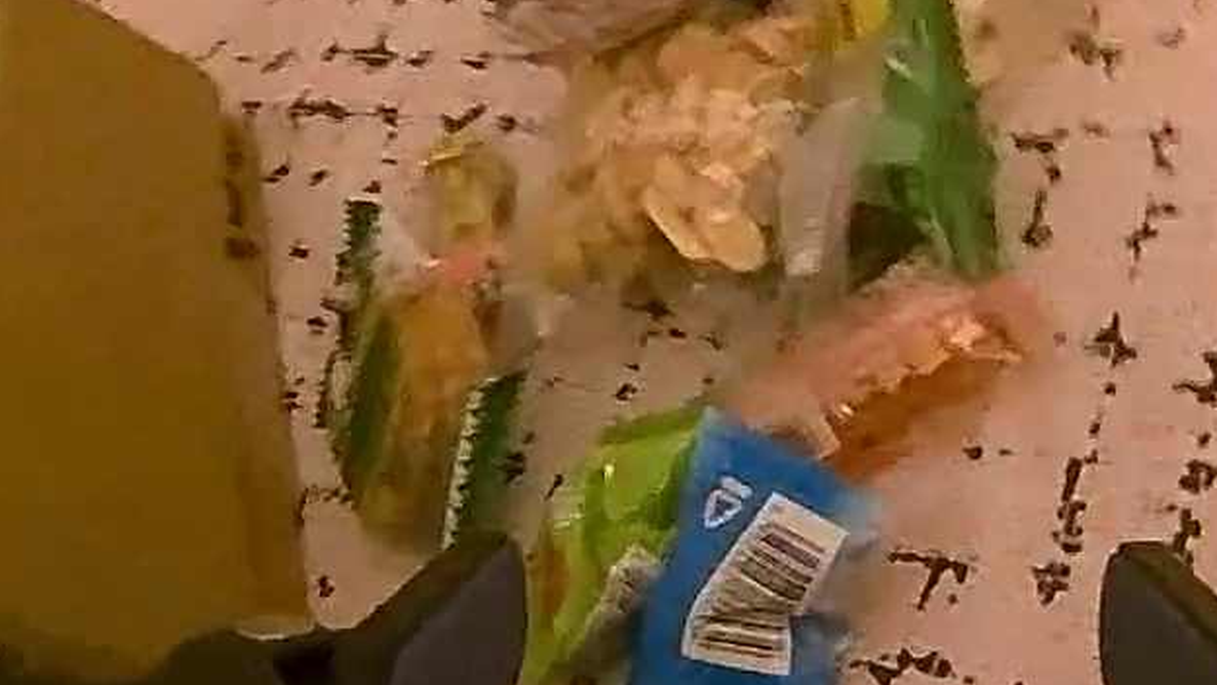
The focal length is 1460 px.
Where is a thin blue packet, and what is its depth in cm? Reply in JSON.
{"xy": [734, 648], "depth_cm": 22.5}
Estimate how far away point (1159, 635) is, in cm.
10.9
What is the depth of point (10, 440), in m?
0.25
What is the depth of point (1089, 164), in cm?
25.8
